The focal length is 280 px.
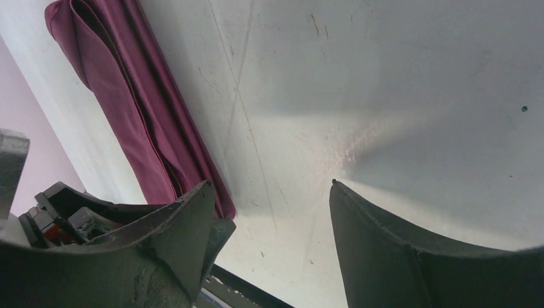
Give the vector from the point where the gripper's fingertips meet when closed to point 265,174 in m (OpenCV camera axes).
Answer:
(-0.005, -0.002, 0.052)

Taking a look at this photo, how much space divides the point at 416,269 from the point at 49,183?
88.8cm

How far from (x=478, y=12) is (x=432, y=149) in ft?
0.173

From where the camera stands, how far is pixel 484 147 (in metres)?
0.106

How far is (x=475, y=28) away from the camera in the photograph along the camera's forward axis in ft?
0.304

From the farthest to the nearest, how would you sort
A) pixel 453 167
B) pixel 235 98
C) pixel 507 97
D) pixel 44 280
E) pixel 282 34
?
pixel 235 98, pixel 282 34, pixel 453 167, pixel 507 97, pixel 44 280

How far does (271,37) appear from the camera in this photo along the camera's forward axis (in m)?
0.147

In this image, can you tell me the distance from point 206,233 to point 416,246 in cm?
9.2

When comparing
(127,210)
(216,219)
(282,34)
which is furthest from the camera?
(216,219)

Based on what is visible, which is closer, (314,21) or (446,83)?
(446,83)

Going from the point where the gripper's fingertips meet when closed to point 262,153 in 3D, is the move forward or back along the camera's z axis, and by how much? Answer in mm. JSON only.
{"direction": "forward", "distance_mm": 43}

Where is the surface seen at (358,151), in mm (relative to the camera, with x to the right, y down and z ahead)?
(44, -1, 143)

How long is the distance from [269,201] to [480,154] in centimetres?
13.9

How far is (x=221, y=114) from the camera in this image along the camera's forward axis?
0.667 feet

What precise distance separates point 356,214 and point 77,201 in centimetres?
18.2

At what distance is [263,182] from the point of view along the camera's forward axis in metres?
0.207

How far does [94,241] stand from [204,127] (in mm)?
159

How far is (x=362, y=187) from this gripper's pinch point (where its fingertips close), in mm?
50

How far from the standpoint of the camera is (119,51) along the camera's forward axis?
0.232m

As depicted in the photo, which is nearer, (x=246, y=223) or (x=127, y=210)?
(x=127, y=210)

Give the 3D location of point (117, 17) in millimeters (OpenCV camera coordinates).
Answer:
(-121, -106, 212)

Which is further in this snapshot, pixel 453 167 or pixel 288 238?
pixel 288 238

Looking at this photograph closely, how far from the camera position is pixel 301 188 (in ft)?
0.600

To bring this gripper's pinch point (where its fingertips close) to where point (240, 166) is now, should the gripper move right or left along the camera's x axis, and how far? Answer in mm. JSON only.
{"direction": "left", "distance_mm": 25}

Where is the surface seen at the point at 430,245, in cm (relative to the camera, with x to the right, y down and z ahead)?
(3.9, 2.2, 6.8)

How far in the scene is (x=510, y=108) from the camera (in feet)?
0.314

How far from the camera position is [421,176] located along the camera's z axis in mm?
127
